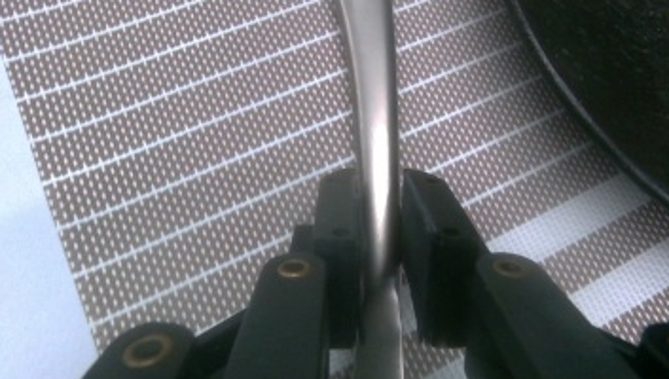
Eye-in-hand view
camera range to point [561, 209]:
11.7 centimetres
striped placemat position in the image:
[173, 141]
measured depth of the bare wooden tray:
Bare wooden tray not found
the metal utensil handle depth:
10.0 centimetres
point [650, 133] depth estimate:
10.4 centimetres
